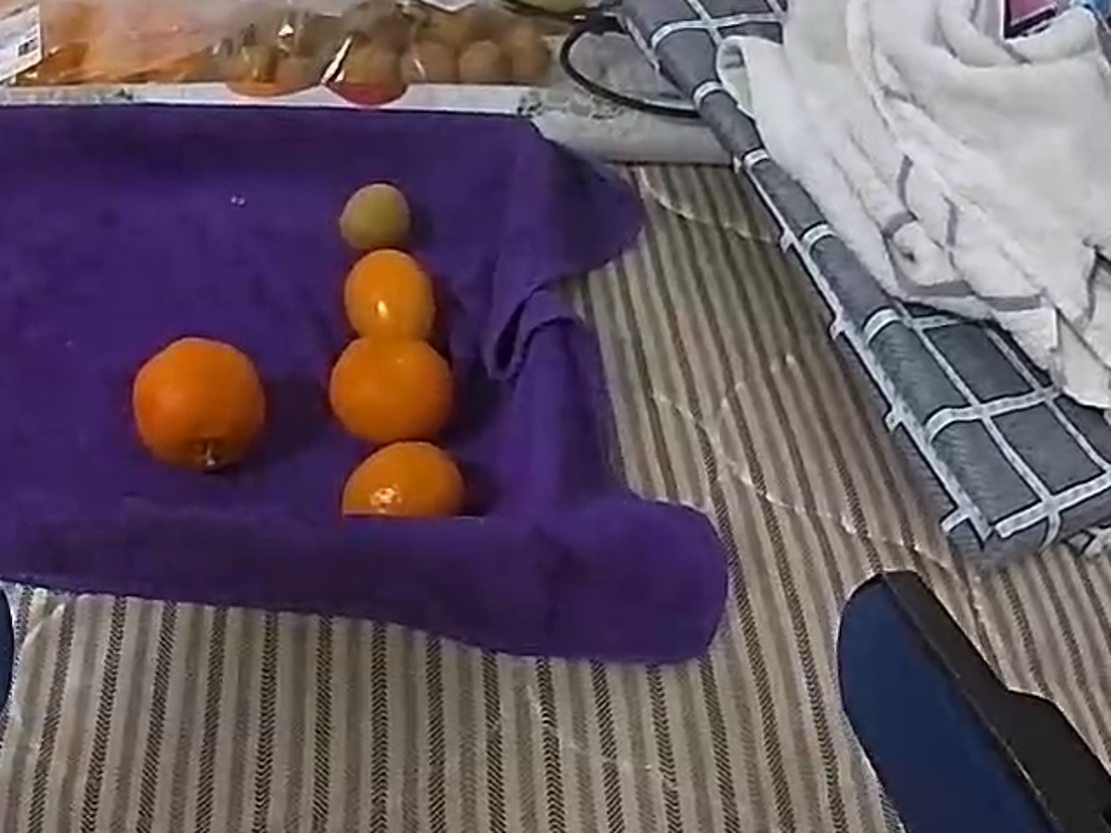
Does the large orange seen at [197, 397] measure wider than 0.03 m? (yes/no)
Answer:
yes
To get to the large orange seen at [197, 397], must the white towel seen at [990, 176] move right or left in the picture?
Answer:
left
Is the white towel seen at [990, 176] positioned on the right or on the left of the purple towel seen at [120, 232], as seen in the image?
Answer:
right
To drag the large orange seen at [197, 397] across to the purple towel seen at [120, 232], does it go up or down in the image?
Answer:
up
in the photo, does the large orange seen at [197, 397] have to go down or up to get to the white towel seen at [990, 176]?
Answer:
up
